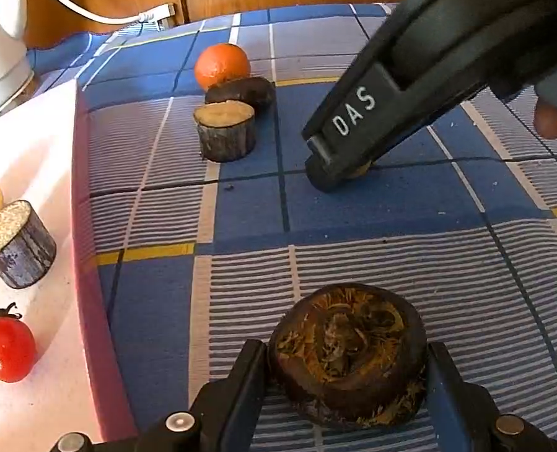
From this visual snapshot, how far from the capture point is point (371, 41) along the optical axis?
2.90 inches

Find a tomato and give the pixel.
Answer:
[6, 348]

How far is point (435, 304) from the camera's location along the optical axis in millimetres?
137

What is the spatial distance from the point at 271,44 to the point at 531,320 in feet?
1.03

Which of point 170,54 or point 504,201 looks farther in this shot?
point 170,54

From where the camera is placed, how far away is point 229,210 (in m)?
0.18

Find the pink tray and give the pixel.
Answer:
[89,252]

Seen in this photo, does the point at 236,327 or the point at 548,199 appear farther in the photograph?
the point at 548,199

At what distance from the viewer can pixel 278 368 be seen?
106 millimetres

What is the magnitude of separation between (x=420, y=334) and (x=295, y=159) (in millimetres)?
130

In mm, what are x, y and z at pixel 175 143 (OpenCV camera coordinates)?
(-66, -52, 231)

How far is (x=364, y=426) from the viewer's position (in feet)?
0.32

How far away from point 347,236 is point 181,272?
0.07 m

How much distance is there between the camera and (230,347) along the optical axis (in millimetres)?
133

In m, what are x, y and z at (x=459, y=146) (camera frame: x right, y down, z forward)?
(0.107, -0.050, 0.208)

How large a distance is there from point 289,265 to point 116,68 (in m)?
0.30

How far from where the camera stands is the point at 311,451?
104 mm

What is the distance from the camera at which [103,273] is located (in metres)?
0.16

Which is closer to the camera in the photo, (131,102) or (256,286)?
(256,286)

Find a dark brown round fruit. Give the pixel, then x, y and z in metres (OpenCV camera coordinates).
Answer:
(349, 352), at (0.019, 0.034, 0.098)
